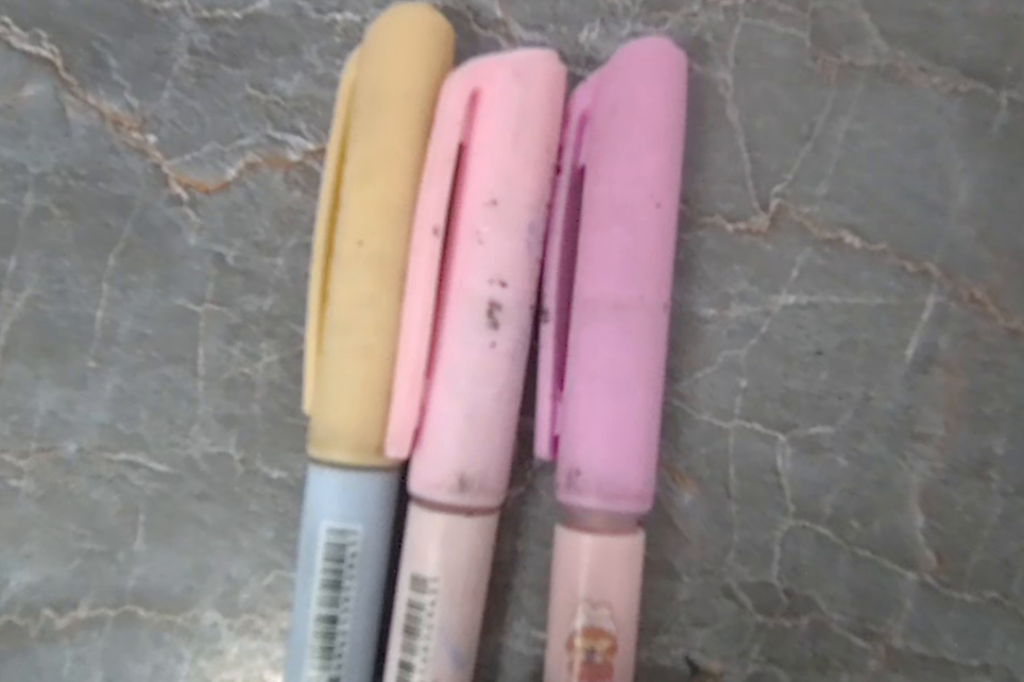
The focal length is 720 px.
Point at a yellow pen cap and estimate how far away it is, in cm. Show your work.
Location: (396, 67)
Endpoints: (338, 462), (403, 3)
Size in pixels = √((403 - 338)² + (462 - 3)²) = 464 px
Real size ≈ 5.7 cm
Distance from the camera = focal length × real size / size in pixels = 720 × 5.7 / 464 = 8.8 cm
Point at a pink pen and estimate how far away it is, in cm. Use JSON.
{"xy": [609, 271], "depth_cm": 9.1}
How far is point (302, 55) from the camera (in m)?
0.110
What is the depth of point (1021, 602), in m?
0.095
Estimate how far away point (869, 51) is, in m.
0.103
